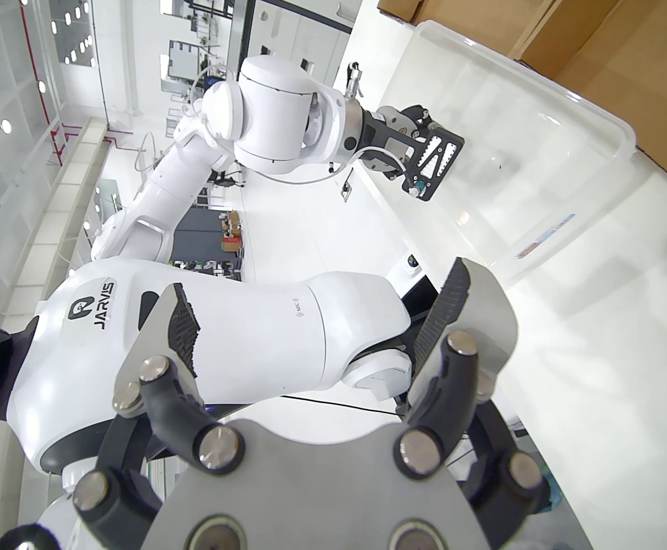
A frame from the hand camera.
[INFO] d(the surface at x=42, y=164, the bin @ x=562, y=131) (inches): 247.2
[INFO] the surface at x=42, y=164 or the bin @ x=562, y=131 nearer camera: bin @ x=562, y=131
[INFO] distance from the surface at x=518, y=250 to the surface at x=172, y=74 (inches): 230.7
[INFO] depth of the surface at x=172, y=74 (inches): 161.6
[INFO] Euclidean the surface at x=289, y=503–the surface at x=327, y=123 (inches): 12.6
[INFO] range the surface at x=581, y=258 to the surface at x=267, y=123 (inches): 13.8
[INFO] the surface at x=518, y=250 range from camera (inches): 12.6
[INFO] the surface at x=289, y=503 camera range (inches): 1.9
